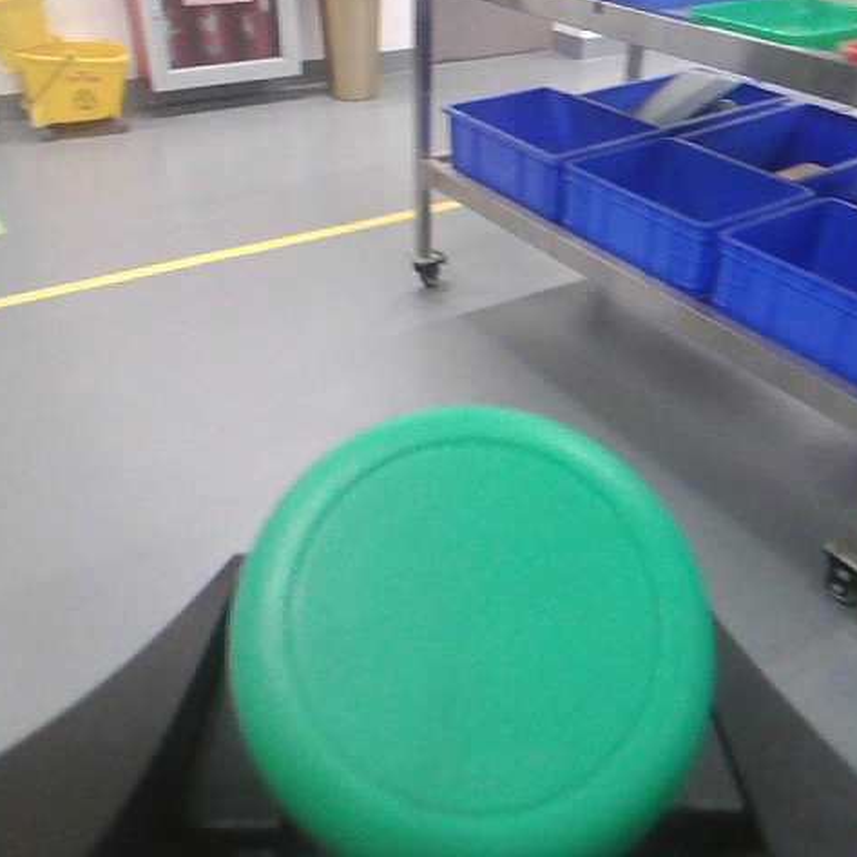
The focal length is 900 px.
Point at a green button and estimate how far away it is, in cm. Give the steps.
Pixel: (473, 629)
Edge pixels: (231, 632), (711, 632)
Size in pixels = 711 - 231 = 480 px
True size ≈ 4.1 cm
Depth = focal length · true size / size in pixels = 900 · 4.1 / 480 = 7.7 cm
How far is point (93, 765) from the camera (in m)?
0.074
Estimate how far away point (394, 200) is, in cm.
315.0
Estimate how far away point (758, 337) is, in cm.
160.1
